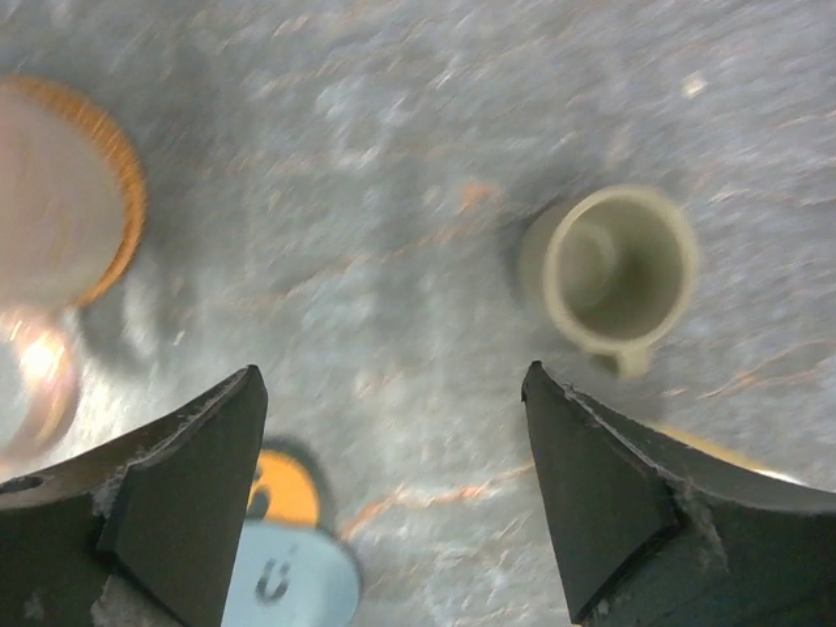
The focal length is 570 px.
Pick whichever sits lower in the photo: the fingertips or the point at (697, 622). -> the point at (697, 622)
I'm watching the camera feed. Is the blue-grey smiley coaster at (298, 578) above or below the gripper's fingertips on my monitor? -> below
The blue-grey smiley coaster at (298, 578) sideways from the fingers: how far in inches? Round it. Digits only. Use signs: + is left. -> 2
